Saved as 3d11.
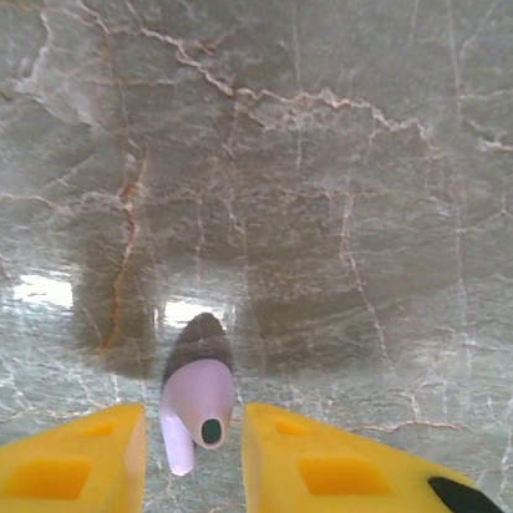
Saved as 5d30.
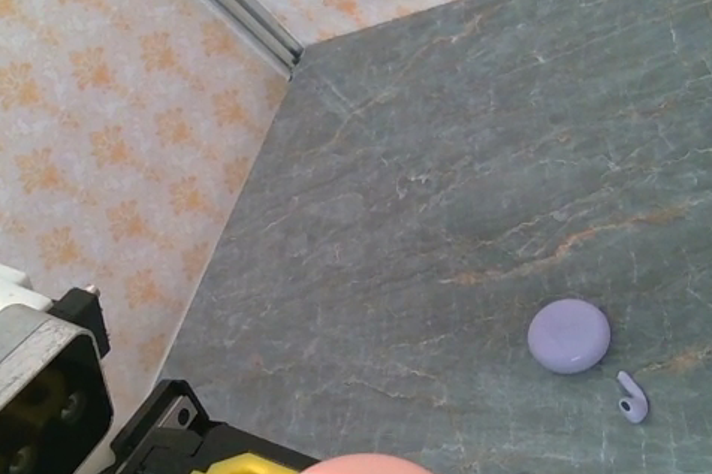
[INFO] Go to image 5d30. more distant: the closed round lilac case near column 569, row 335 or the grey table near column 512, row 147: grey table
